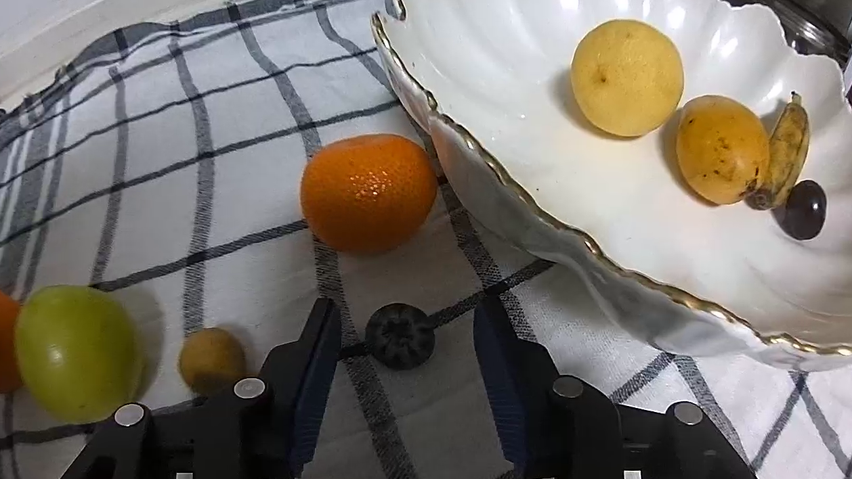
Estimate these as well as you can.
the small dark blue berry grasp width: 2 centimeters
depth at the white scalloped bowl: 21 centimeters
